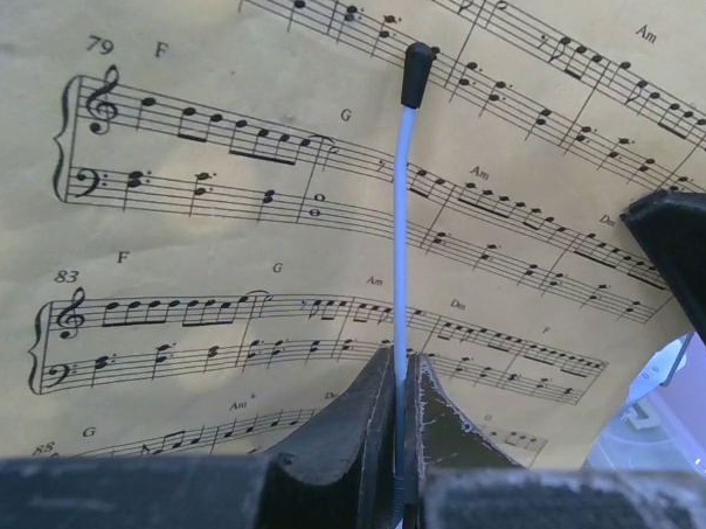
Does the page lie left or right of the jaws?
Left.
What's the distance to the page from the camera position? Round it.
About 11 centimeters.
